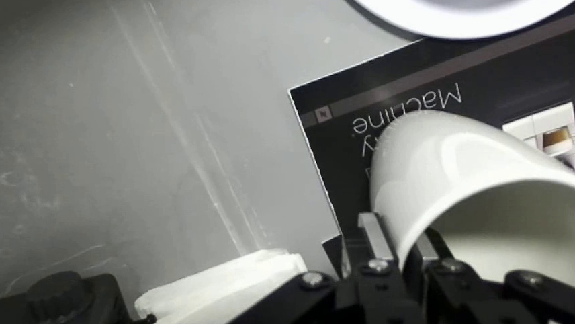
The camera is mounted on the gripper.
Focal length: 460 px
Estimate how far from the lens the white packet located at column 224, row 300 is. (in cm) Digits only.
23.3

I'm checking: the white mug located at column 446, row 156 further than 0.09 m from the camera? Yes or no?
Yes

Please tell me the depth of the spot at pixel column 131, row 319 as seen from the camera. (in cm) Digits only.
26.2

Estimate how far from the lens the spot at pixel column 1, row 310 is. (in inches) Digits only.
9.3

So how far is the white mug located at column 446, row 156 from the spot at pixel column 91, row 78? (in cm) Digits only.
16.6

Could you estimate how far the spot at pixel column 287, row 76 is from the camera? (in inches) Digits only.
8.9

